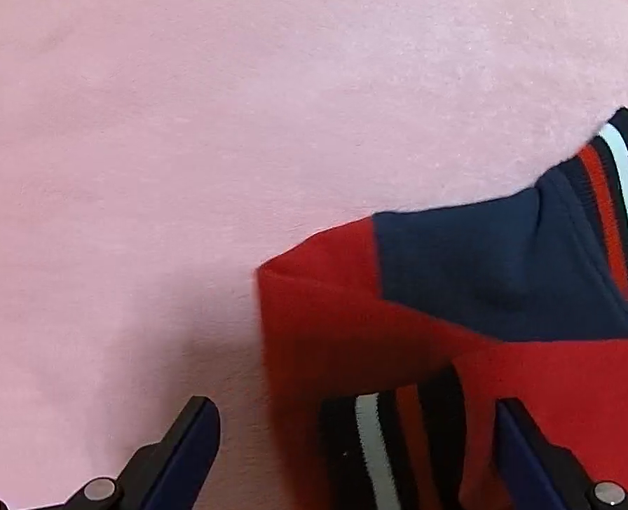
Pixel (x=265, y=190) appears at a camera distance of 5.8 inches.
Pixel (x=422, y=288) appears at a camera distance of 5.1 inches.
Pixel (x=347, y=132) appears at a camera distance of 5.8 inches.
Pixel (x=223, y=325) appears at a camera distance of 5.6 inches.
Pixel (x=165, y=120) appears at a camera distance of 6.3 inches.
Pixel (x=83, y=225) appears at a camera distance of 6.2 inches.
